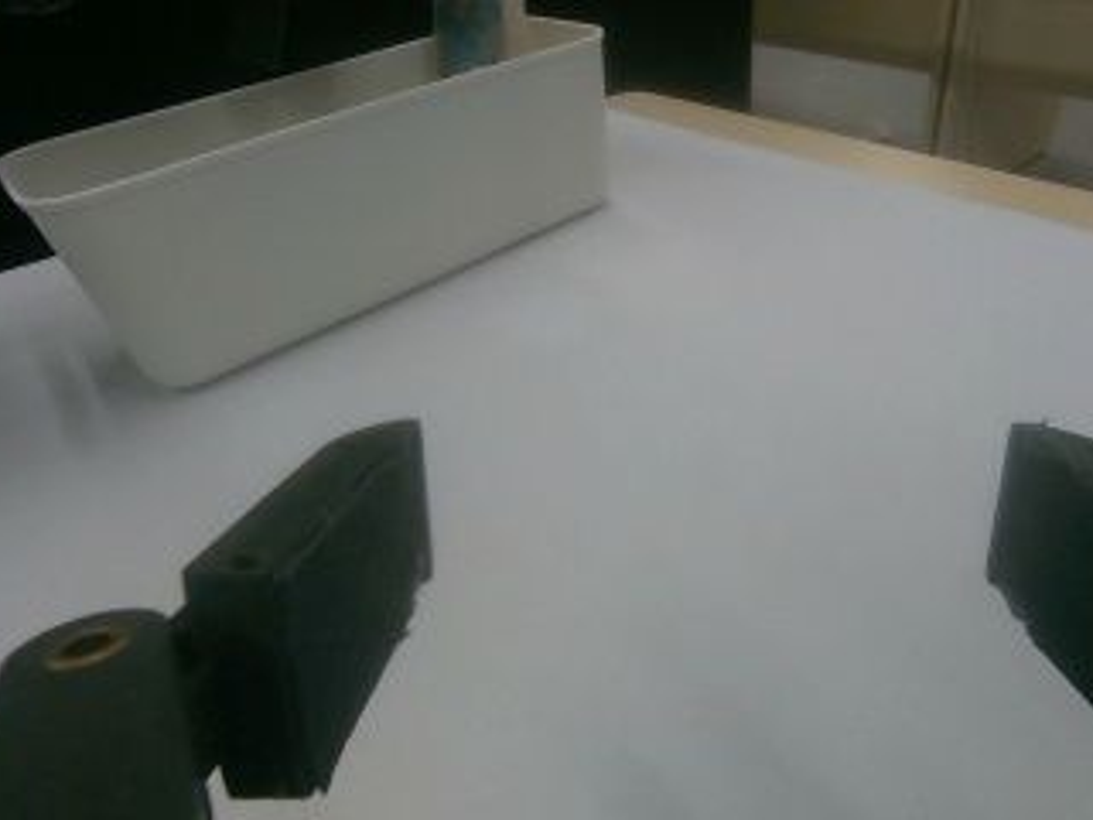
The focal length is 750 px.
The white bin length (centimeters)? 25.9 cm end to end.
